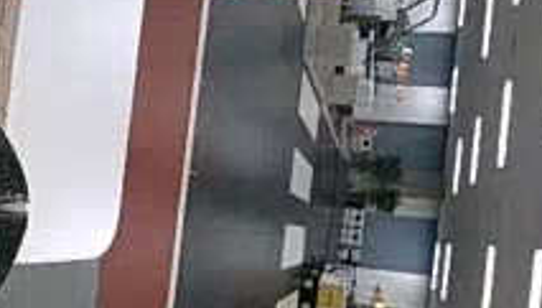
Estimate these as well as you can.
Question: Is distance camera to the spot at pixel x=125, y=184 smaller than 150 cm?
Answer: no

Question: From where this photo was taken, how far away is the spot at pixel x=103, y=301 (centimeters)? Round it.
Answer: 225 cm

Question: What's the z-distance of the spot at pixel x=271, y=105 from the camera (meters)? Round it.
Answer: 5.27 m

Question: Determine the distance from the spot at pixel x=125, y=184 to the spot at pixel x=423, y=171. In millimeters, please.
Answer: 12836 mm

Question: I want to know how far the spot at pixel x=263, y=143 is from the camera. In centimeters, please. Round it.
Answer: 508 cm

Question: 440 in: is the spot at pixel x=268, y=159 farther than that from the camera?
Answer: no

